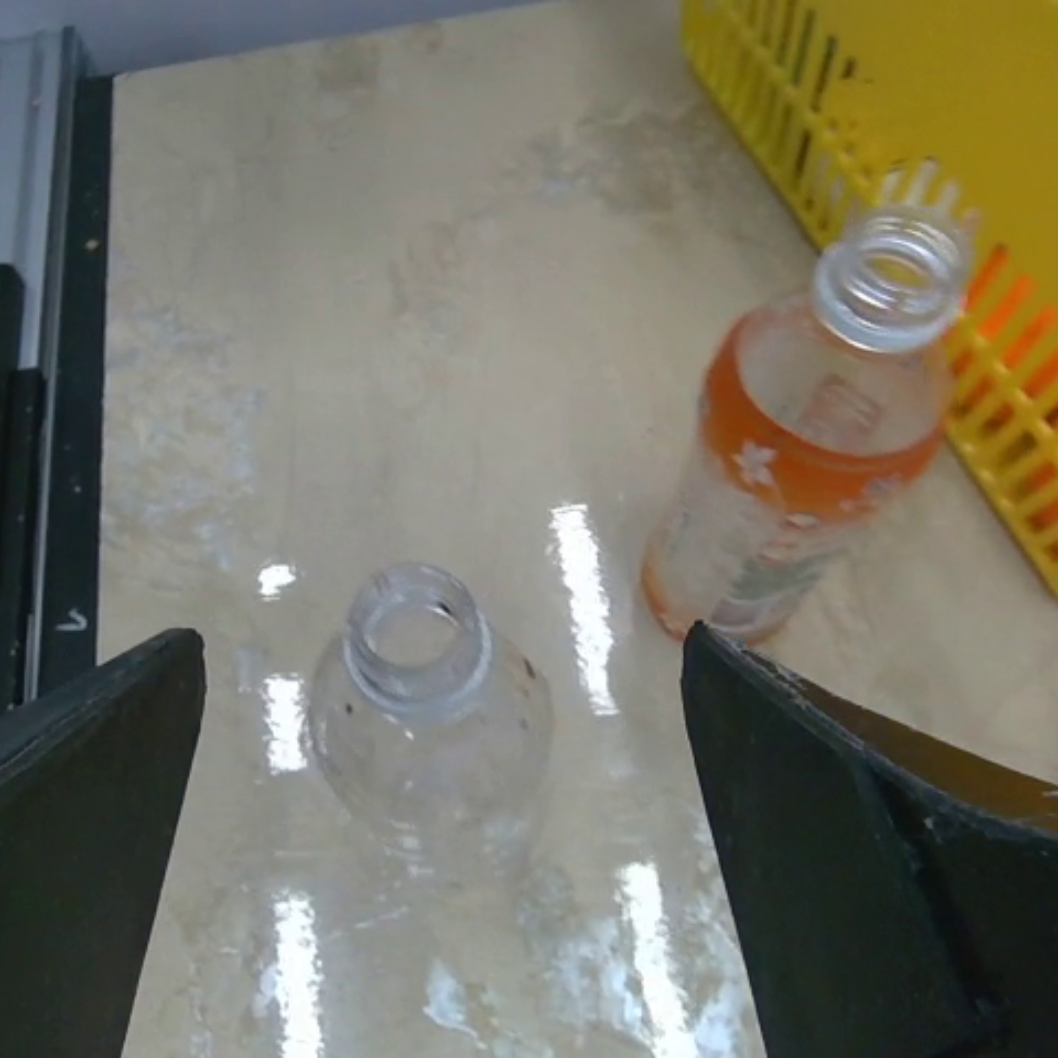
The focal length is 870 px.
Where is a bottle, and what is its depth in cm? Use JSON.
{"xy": [823, 397], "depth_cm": 21.0}
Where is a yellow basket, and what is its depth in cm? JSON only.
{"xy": [990, 109], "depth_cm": 29.3}
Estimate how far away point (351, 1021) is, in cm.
33.1
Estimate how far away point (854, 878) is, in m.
0.09
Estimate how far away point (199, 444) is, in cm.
43.6
